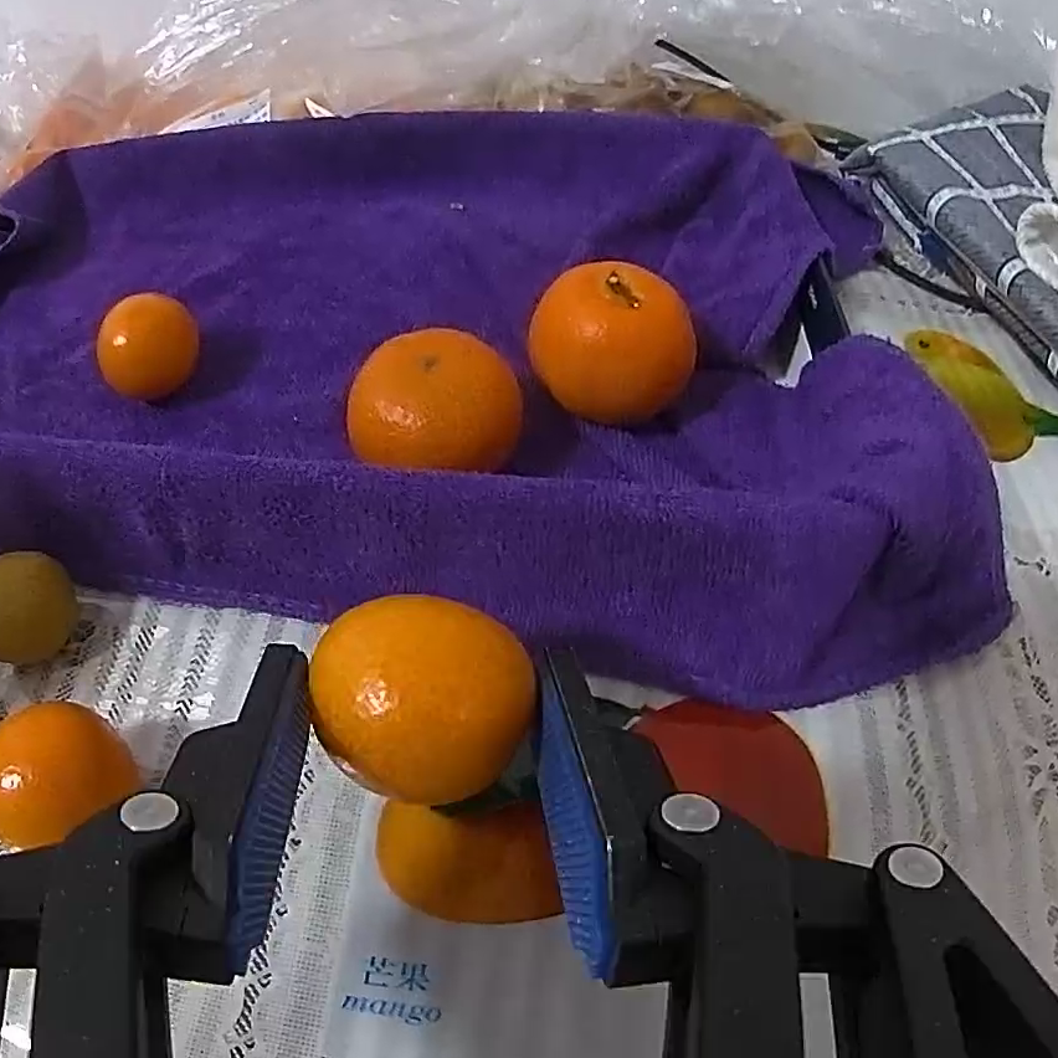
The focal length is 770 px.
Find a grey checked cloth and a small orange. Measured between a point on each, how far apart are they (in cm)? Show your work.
Grey checked cloth: at (951, 180), depth ≈ 21.9 cm
Small orange: at (614, 349), depth ≈ 17.1 cm
Gap across the image ≈ 17.2 cm
Depth gap = 21.9 - 17.1 = 4.8 cm
Total distance = √(gap across the image² + depth gap²) = √(17.2² + 4.8²) = 17.9 cm
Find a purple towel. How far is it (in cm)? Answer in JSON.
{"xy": [779, 545], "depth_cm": 12.5}
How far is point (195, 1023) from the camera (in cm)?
10.6
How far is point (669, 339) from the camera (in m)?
0.170
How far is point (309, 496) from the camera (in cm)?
14.7
